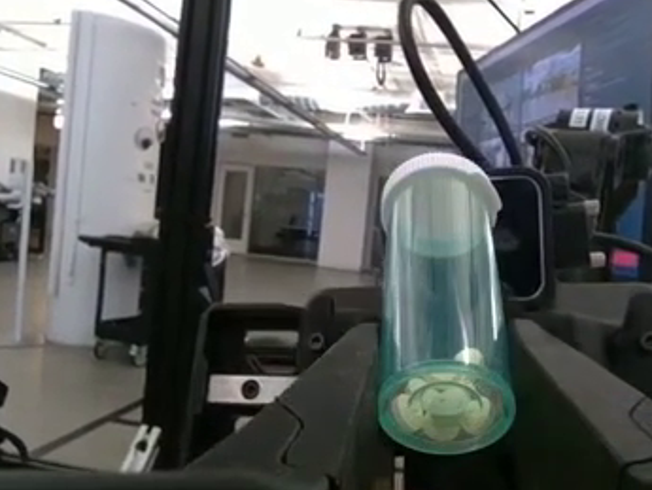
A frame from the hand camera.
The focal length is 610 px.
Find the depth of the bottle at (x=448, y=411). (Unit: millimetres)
About 92 millimetres

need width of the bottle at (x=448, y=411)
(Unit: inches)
About 0.8 inches

